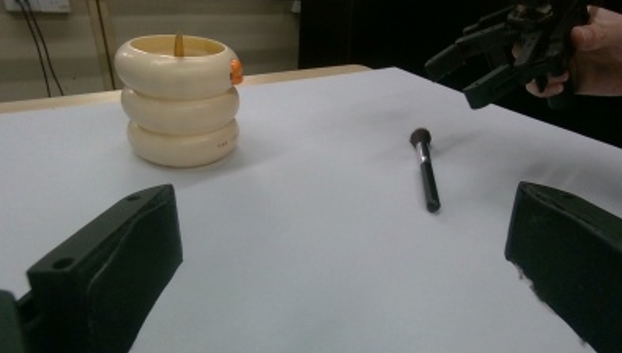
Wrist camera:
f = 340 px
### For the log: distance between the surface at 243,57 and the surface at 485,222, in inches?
About 66.6 inches.

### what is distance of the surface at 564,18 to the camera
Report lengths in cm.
About 28.9 centimetres from the camera.

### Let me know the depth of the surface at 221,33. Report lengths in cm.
About 162.2 centimetres from the camera.

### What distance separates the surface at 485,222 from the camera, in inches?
11.8 inches from the camera.

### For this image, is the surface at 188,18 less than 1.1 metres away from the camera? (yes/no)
no

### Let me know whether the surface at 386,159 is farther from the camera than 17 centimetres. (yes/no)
yes

